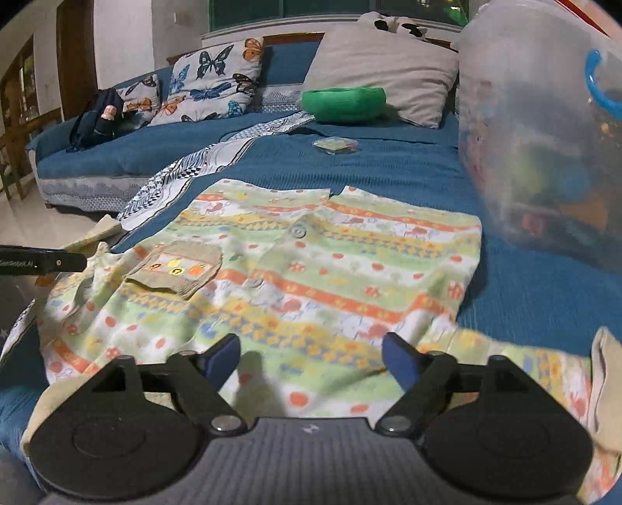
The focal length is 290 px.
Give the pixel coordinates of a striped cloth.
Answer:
(183,175)

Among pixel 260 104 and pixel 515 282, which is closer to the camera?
pixel 515 282

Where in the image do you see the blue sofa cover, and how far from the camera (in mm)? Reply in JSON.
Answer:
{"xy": [369, 171], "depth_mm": 386}

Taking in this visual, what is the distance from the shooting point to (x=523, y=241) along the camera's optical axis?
25.1cm

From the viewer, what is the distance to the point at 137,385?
65 mm

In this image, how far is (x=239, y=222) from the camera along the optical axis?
29.5 cm

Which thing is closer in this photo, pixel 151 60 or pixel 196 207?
pixel 196 207

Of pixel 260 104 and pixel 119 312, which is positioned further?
pixel 260 104

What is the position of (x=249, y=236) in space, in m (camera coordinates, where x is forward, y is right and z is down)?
(0.268, -0.058, -0.031)

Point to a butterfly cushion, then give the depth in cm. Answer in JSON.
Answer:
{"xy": [210, 78], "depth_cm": 115.3}

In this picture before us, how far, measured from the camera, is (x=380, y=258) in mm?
231

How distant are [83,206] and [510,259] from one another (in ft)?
5.230

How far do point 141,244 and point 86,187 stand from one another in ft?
3.896

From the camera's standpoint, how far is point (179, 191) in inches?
15.29

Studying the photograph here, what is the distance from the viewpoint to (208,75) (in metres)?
1.151

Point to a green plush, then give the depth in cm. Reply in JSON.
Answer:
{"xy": [344, 103], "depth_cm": 70.5}

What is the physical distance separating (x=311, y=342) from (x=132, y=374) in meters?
0.112

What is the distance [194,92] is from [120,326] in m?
1.471

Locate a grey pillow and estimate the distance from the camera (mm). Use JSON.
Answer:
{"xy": [385, 66], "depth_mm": 852}

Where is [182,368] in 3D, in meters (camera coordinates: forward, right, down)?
(0.082, -0.041, 0.032)

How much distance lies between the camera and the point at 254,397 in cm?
13.8

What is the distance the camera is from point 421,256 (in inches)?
9.07

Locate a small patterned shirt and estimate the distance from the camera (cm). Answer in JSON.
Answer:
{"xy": [311, 280], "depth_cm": 21.5}
